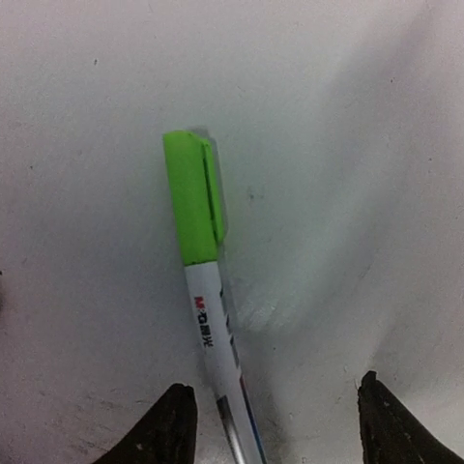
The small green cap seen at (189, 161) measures 1.4 cm across.
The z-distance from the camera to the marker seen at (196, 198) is 9.8 cm.
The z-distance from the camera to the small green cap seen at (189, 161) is 9.9 cm.
